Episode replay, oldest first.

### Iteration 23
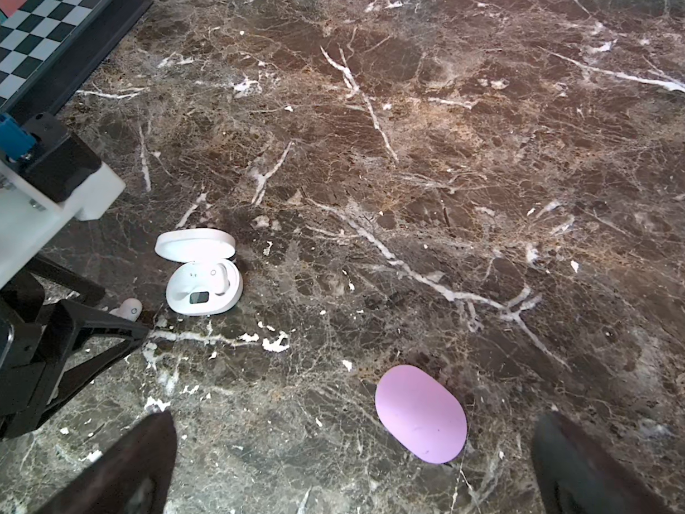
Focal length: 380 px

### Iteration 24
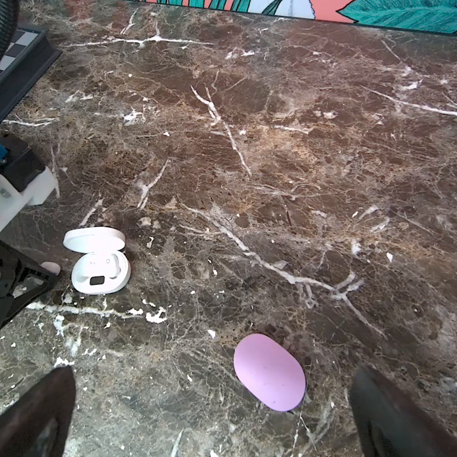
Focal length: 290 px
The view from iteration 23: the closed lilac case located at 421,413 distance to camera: 23.1 cm
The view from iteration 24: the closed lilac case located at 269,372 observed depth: 23.1 cm
